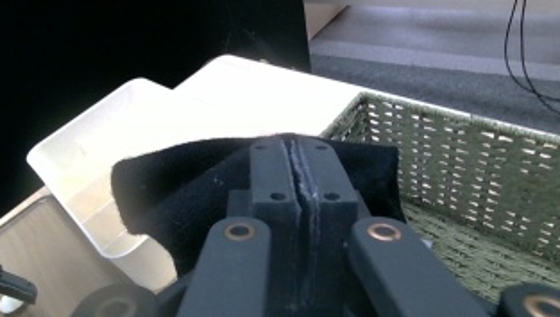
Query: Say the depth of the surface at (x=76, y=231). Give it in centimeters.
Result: 47.9 centimeters.
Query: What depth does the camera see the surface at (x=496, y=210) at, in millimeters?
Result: 331 millimeters.
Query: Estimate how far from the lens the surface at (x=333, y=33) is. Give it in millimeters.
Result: 1991 millimeters.
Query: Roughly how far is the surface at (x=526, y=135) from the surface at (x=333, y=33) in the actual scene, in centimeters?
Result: 183.3 centimeters.
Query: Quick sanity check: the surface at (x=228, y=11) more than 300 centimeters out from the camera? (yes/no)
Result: No.
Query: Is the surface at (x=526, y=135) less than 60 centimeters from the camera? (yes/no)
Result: Yes.
